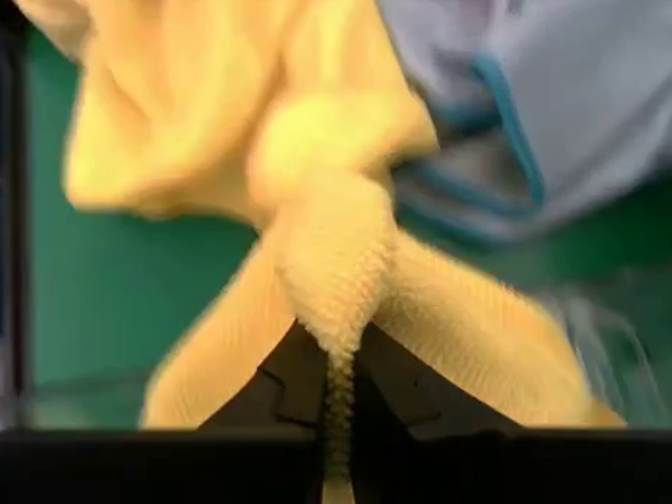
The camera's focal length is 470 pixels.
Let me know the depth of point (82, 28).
Approx. 0.222 m
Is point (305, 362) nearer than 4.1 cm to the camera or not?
No
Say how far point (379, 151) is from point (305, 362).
Approx. 0.099 m
